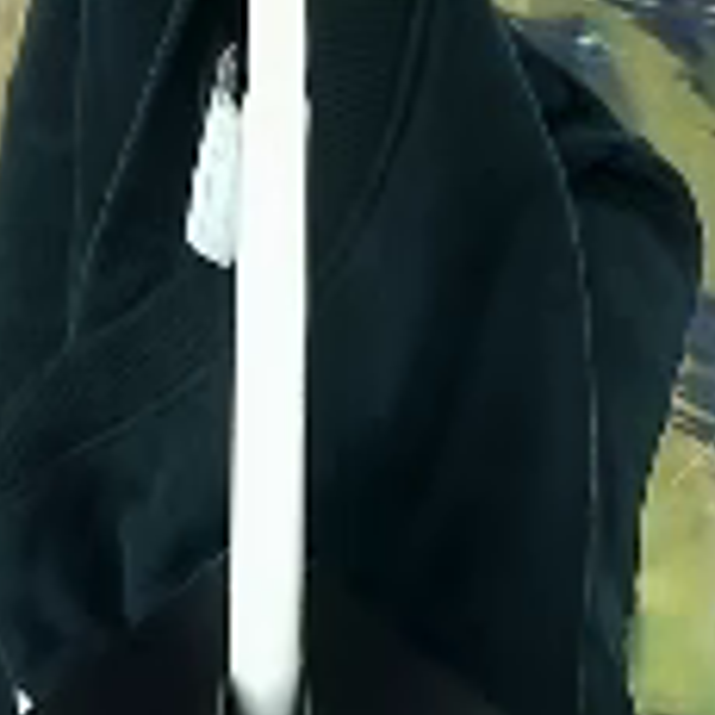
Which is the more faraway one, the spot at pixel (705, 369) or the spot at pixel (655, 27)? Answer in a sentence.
I'd go with the spot at pixel (655, 27).
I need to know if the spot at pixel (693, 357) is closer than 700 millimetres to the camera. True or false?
true
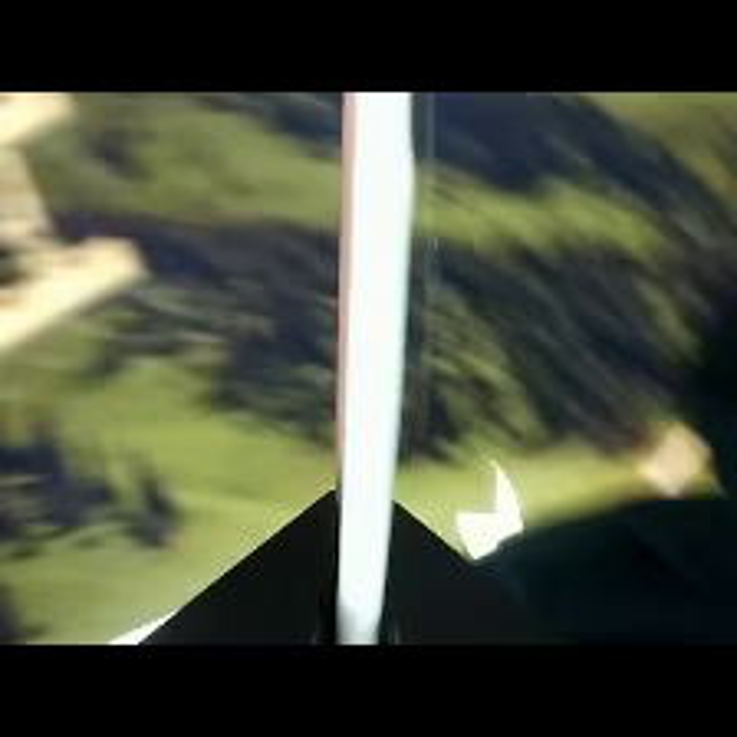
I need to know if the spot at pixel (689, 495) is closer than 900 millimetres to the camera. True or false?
true
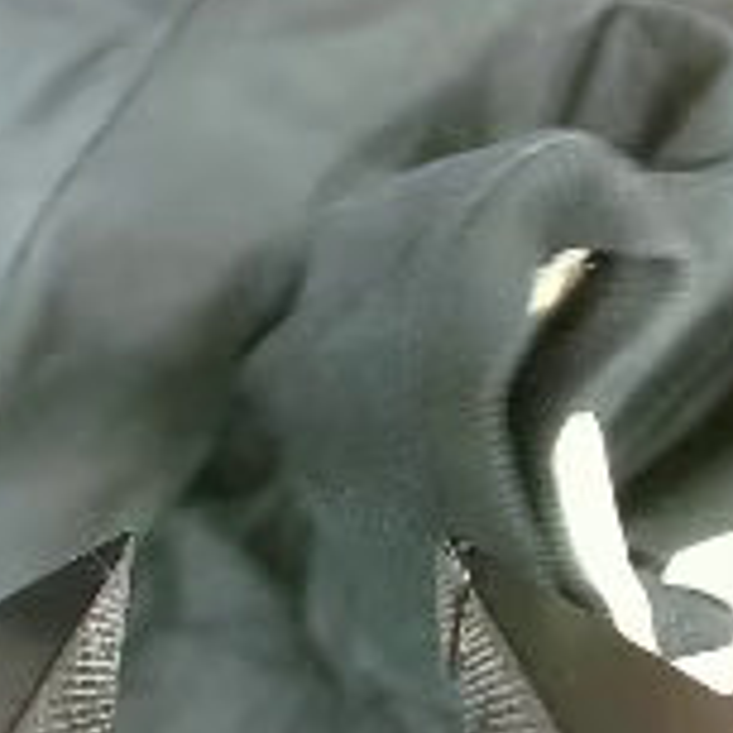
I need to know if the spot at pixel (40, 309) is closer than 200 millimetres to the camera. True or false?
false
